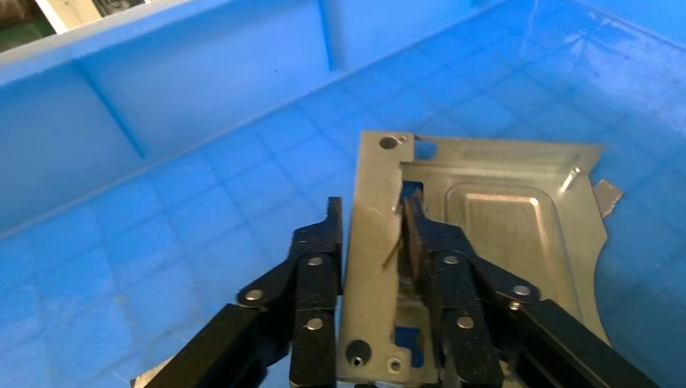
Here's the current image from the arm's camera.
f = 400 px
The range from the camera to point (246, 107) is 27.5 centimetres.
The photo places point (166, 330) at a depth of 19.5 centimetres.
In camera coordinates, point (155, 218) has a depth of 23.9 centimetres.
